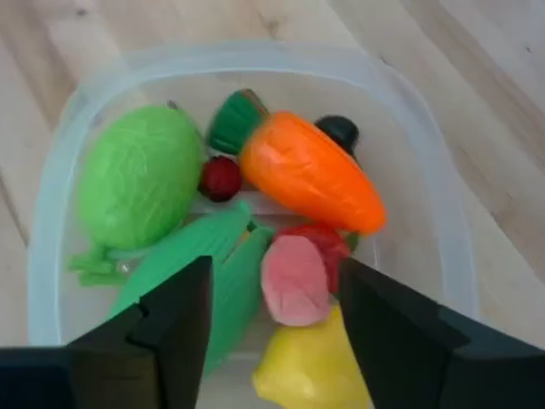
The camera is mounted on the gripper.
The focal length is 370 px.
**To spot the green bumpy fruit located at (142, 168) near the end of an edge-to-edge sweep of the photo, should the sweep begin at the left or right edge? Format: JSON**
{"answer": "right"}

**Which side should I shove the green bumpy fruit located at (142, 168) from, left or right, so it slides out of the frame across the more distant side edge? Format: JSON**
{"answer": "left"}

